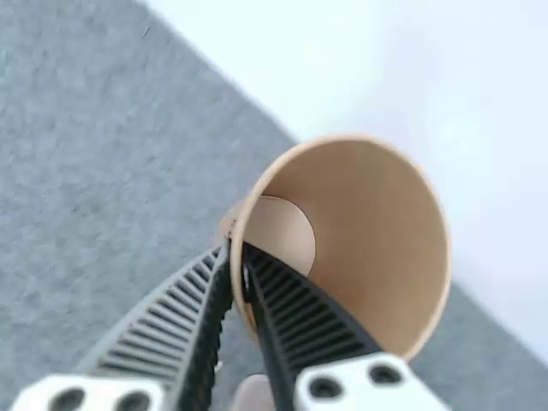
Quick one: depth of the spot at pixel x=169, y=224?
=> The depth is 34.0cm.
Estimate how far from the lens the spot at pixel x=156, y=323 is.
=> Around 9.0cm.
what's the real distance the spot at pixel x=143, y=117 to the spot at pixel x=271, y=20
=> approx 15.2cm
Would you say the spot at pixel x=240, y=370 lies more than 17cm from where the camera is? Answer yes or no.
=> yes
